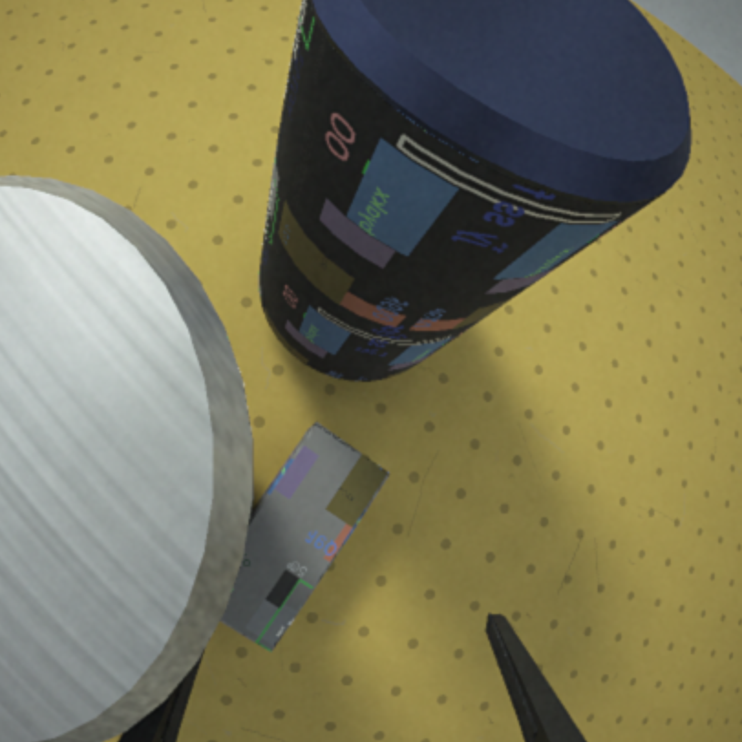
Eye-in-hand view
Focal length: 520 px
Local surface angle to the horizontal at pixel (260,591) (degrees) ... 0 degrees
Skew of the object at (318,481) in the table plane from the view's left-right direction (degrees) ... 56 degrees
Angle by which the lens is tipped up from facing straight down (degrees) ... 20 degrees
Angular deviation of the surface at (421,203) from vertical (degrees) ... 0 degrees
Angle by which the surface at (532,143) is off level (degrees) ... 44 degrees
